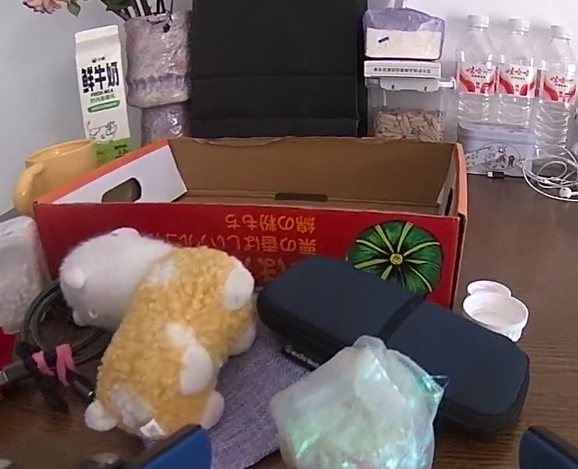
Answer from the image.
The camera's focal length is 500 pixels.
Prompt: Judge whether the white-and-yellow plush toy at pixel column 167, row 325 lies more than 48 centimetres away from the camera.
Response: no

Prompt: What's the camera-distance offset of the spot at column 0, row 305 beyond the spot at column 423, row 404?
Response: 14.9 centimetres

Prompt: Estimate the distance from the camera to the open red cardboard box at pixel column 261, row 226.
Response: 31.4 centimetres

Prompt: The purple cloth at pixel column 247, row 418 is how far from the camera?
Response: 22.5 centimetres

